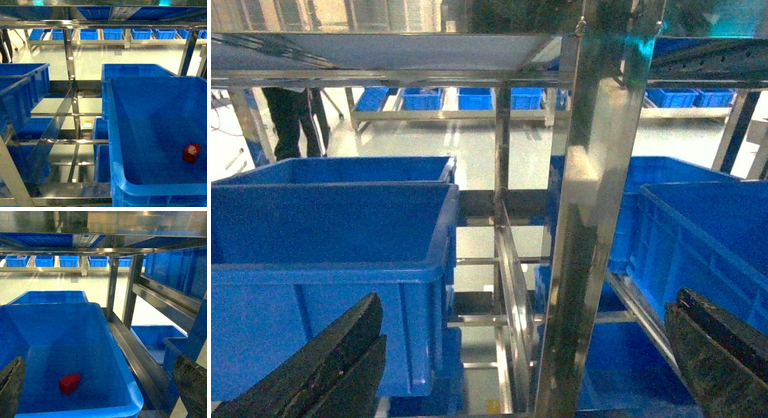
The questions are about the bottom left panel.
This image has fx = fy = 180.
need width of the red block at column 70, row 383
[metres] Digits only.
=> 0.044
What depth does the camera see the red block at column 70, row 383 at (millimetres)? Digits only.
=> 457
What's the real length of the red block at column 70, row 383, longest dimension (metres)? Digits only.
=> 0.062
